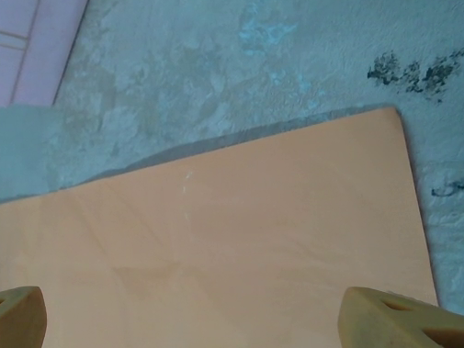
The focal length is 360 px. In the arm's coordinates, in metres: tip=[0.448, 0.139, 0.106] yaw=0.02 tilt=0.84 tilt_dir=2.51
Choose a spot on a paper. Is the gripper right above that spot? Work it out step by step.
Paper: pixel (193, 275)
Going straight down, the gripper lands at: (328, 248)
Offset right in the picture ≈ -0.082 m
Offset up in the picture ≈ -0.028 m
Picture right, in the arm's axes = (cos(yaw), sin(yaw)) = (cos(0.02), sin(0.02)) = (1.000, 0.020)
Picture up, in the arm's axes = (-sin(yaw), cos(yaw)) = (-0.020, 1.000)
Move = offset right * picture right + offset up * picture up = -0.082 * (1.000, 0.020) + (-0.028) * (-0.020, 1.000) = (-0.081, -0.030) m
Goal = tip + move = (0.448, 0.139) + (-0.081, -0.030) = (0.367, 0.109) m
Length of the move = sqrt((-0.081)^2 + (-0.030)^2) = 0.086 m
Lined up (within 0.02 m)? 0.086 >= 0.02, so no
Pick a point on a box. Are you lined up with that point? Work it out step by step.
Box: pixel (5, 15)
Going straight down, the gripper lands at: (328, 248)
Offset right in the picture ≈ -0.200 m
Offset up in the picture ≈ 0.143 m
Picture right, in the arm's axes = (cos(yaw), sin(yaw)) = (cos(0.02), sin(0.02)) = (1.000, 0.020)
Picture up, in the arm's axes = (-sin(yaw), cos(yaw)) = (-0.020, 1.000)
Move = offset right * picture right + offset up * picture up = -0.200 * (1.000, 0.020) + 0.143 * (-0.020, 1.000) = (-0.203, 0.139) m
Goal = tip + move = (0.448, 0.139) + (-0.203, 0.139) = (0.245, 0.278) m
Length of the move = sqrt((-0.203)^2 + 0.139^2) = 0.246 m
Lined up (within 0.02 m)? 0.246 >= 0.02, so no
